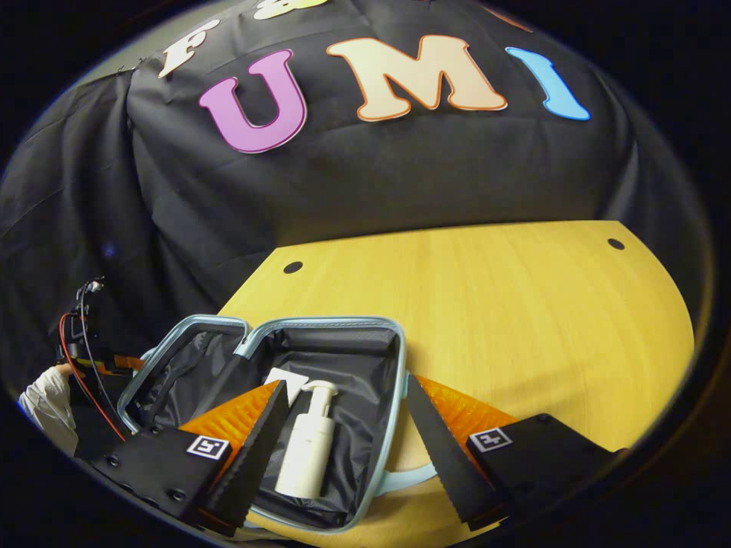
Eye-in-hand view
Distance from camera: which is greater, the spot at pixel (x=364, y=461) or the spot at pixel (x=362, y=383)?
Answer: the spot at pixel (x=362, y=383)
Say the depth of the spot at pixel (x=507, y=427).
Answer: about 6.8 cm
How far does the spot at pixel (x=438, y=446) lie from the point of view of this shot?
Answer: about 7.8 cm
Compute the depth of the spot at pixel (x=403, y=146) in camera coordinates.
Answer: about 50.2 cm
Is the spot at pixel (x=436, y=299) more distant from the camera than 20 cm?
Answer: yes
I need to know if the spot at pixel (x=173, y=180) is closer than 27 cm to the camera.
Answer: no
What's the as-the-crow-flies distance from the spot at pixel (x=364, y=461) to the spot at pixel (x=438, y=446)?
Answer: about 19.7 cm
